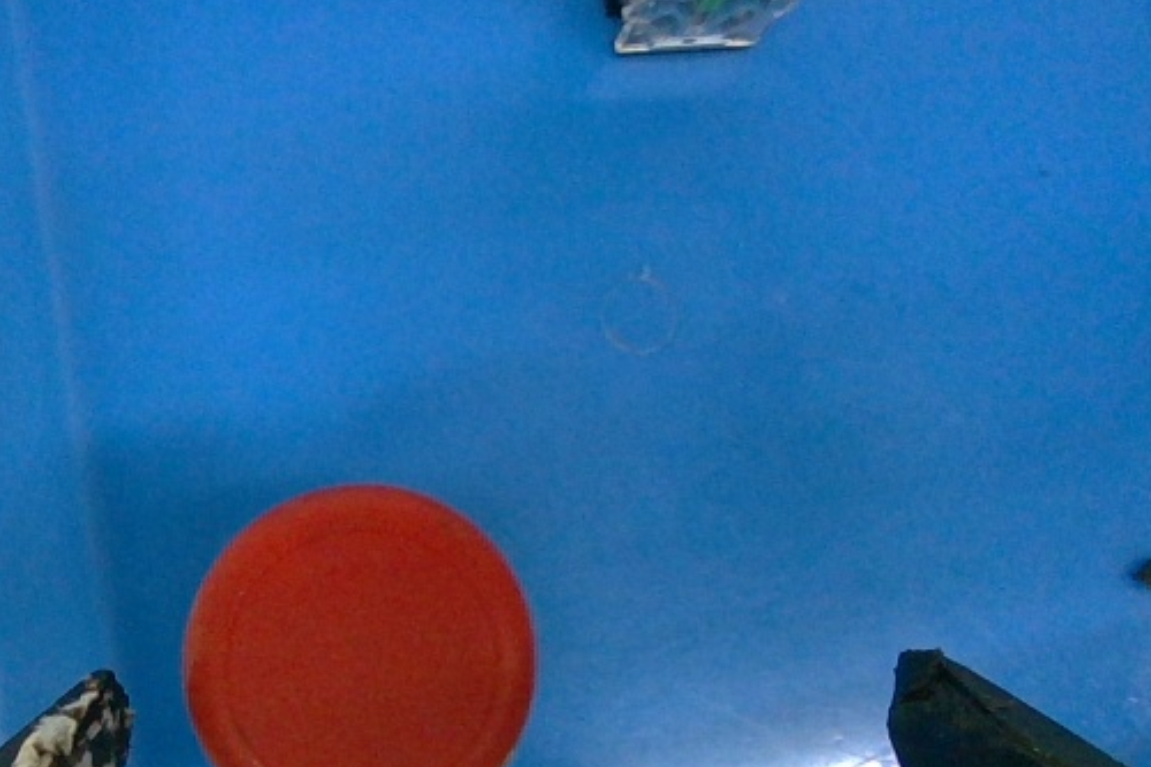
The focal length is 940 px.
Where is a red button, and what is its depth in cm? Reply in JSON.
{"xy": [362, 662], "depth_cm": 9.7}
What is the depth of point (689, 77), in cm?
19.5
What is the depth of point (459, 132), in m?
0.187
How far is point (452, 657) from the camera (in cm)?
9.8
